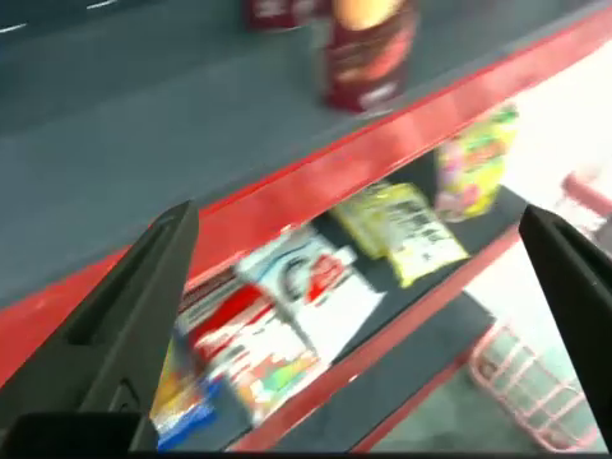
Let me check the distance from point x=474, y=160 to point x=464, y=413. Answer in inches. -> Approximately 26.5 inches
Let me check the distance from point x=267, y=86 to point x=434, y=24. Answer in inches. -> Approximately 6.8 inches
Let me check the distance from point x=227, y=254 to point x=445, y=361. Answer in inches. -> Approximately 33.7 inches
